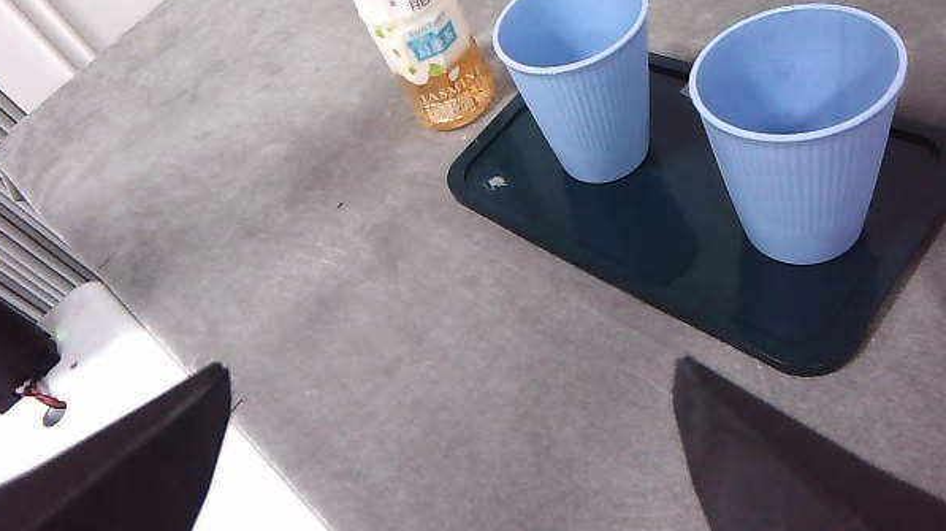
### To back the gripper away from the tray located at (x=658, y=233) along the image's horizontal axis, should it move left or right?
left

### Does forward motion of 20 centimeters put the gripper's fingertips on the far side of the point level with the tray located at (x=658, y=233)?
nope

